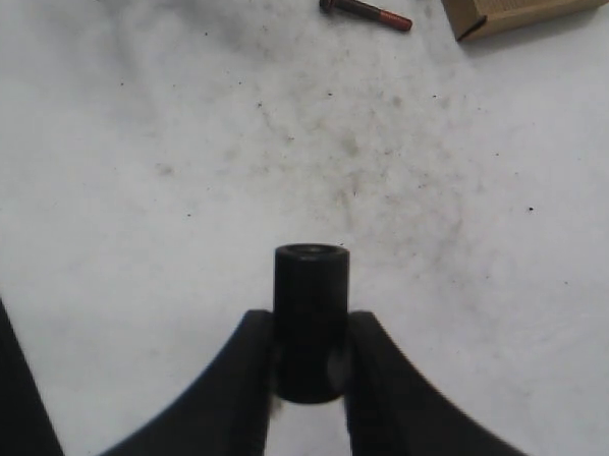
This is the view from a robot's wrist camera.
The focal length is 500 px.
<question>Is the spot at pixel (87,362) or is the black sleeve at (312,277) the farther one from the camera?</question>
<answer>spot at pixel (87,362)</answer>
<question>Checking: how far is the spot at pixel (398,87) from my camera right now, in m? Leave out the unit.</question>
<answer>0.383</answer>
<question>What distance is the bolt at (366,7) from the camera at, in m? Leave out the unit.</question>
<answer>0.374</answer>
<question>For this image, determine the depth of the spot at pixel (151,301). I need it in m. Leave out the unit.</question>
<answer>0.334</answer>
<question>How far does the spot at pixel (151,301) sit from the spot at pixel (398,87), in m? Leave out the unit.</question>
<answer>0.240</answer>
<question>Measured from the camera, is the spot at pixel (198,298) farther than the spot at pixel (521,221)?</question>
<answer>No</answer>
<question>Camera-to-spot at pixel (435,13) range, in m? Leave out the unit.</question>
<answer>0.396</answer>
